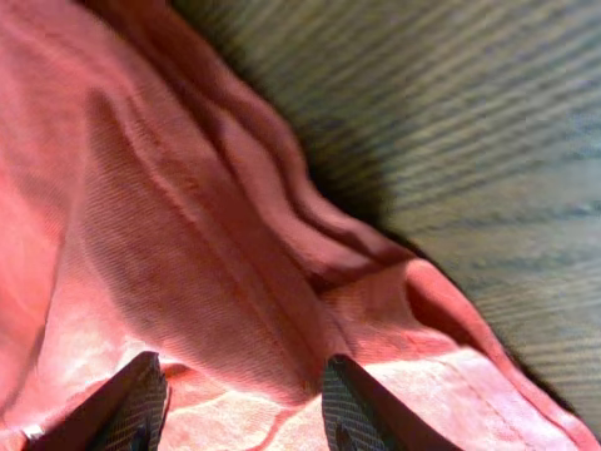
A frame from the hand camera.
How far is the cloth seen at [154, 238] beyond where the jaws currently end, along the gripper axis in millimeters? Answer: About 17 mm
sideways move needed to align with the cloth seen at [154, 238] in millimeters? Answer: 21 mm to the left
